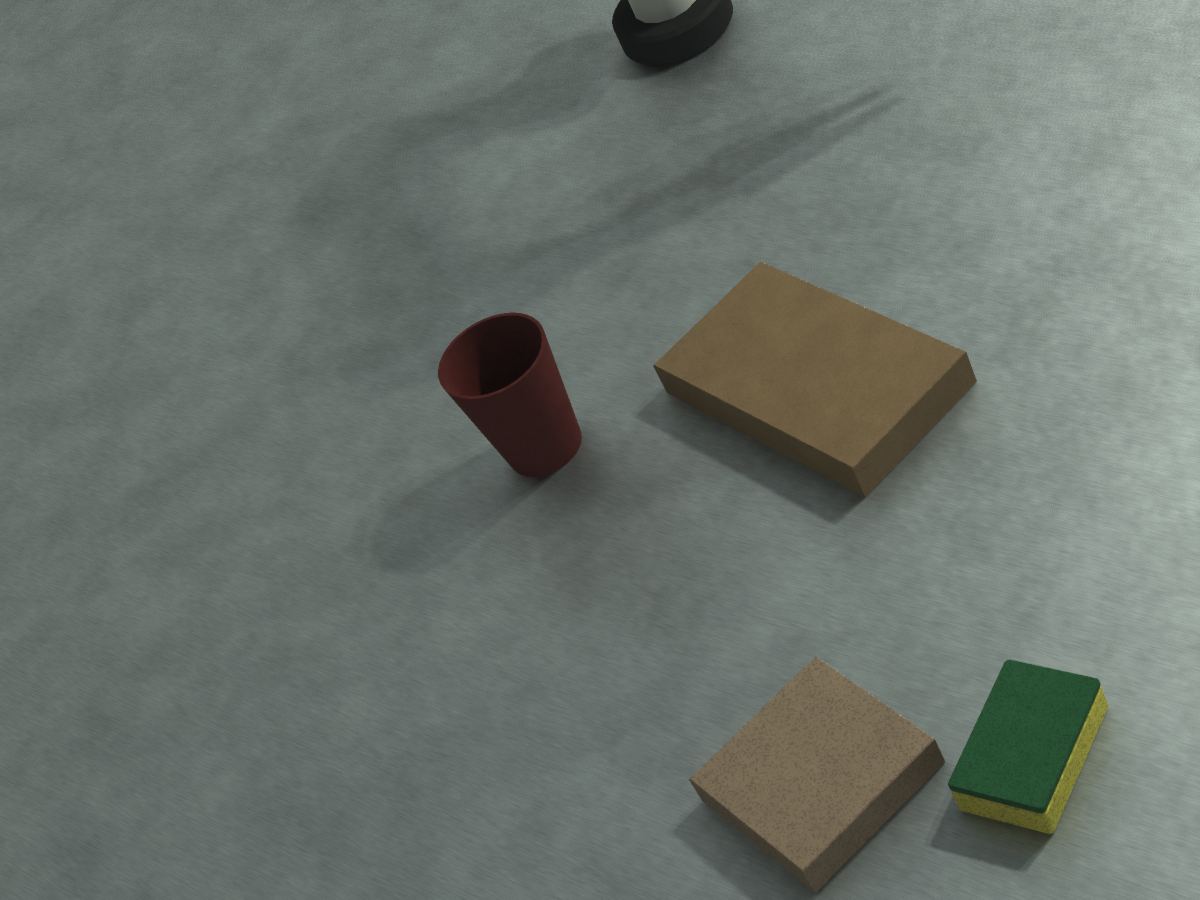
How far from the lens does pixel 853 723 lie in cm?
139.0

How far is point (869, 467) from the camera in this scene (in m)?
1.544

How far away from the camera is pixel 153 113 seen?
2.312m

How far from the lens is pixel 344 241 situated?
2.018 meters

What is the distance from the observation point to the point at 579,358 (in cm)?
177.8

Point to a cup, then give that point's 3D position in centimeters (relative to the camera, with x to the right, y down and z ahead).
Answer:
(520, 409), at (-6.1, -3.1, 163.4)

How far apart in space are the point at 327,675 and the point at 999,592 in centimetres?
52.6

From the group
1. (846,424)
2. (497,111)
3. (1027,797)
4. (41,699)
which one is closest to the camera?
(1027,797)

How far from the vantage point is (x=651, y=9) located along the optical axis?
1991 mm

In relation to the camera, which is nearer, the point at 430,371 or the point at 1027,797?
the point at 1027,797

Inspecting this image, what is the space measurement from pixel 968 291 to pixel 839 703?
0.408m

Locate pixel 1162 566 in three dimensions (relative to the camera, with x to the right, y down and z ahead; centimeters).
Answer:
(37.6, 7.8, 141.6)

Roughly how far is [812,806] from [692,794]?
107 mm

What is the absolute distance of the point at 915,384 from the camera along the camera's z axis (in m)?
1.564

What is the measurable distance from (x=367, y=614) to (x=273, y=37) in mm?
894

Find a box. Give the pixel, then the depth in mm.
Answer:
(817,772), 1375 mm

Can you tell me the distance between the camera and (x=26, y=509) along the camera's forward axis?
6.316 feet

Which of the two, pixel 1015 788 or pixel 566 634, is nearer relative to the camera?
pixel 1015 788

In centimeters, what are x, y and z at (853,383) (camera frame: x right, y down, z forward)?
(19.0, -5.0, 158.9)
